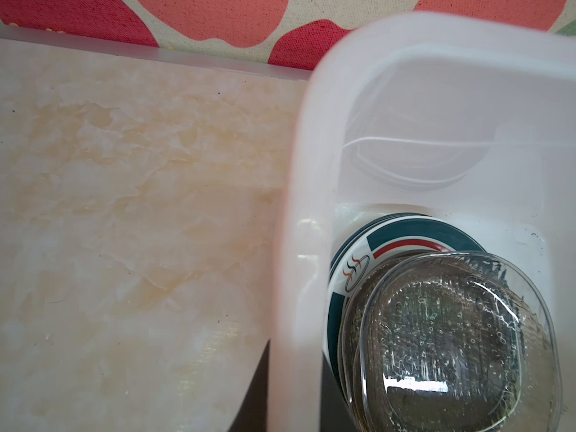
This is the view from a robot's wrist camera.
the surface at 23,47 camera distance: 28.8 cm
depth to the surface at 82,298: 22.5 cm
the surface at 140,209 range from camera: 25.3 cm
